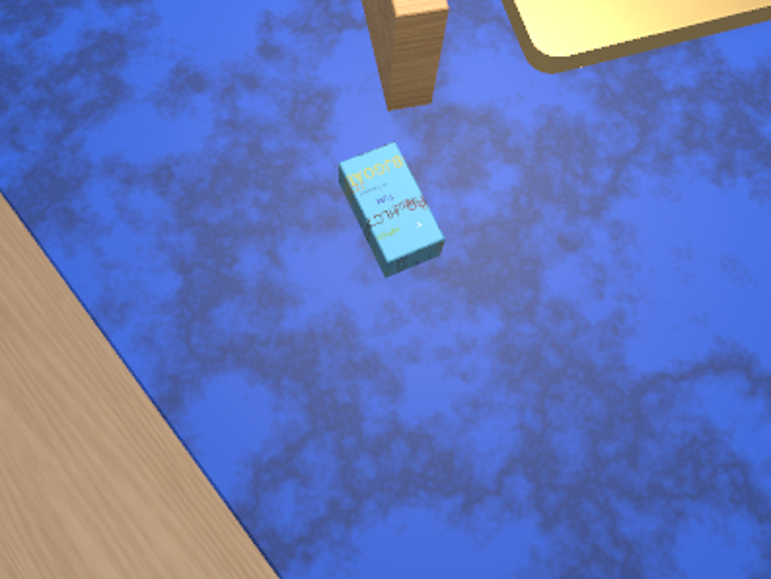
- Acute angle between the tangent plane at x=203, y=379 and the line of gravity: 90 degrees
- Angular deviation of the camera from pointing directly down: 19 degrees
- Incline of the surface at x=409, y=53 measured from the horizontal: 90 degrees
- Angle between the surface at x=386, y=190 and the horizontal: 0 degrees
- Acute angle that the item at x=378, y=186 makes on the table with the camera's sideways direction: 65 degrees
